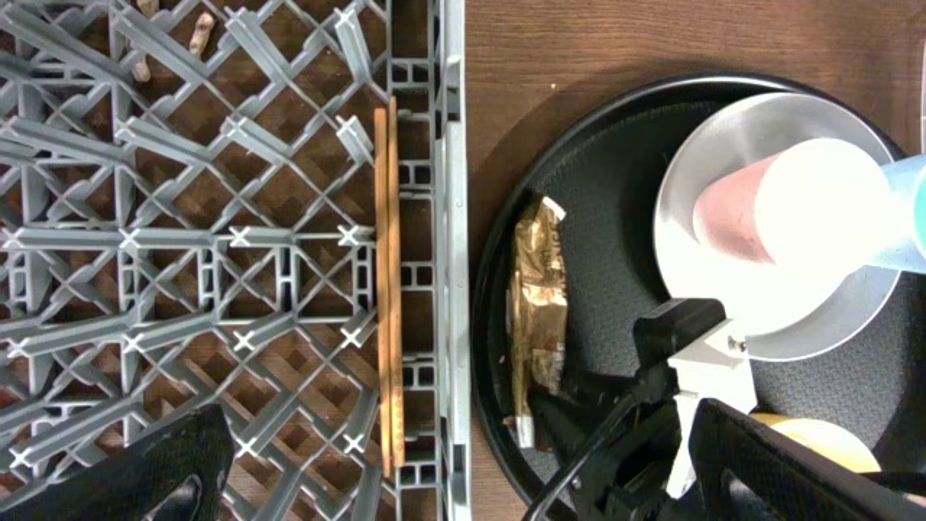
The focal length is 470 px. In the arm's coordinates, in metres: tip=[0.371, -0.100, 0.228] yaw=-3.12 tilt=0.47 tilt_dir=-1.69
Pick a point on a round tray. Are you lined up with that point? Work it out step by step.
Round tray: at (854, 388)
Where the gripper would land: (439, 322)
Error right in the image ≈ 0.318 m
Error up in the image ≈ -0.057 m
Image right, in the arm's axes = (cos(yaw), sin(yaw)) = (cos(-3.12), sin(-3.12)) = (-1.000, -0.022)
Image up, in the arm's axes = (-sin(yaw), cos(yaw)) = (0.022, -1.000)
Move = error right × image right + error up × image up = 0.318 × (-1.000, -0.022) + (-0.057) × (0.022, -1.000) = (-0.319, 0.050) m
Goal = tip + move = (0.371, -0.100) + (-0.319, 0.050) = (0.052, -0.050) m
Length of the move = √((-0.319)² + 0.050²) = 0.323 m
Lined up (within 0.02 m)? 0.323 ≥ 0.02, so no
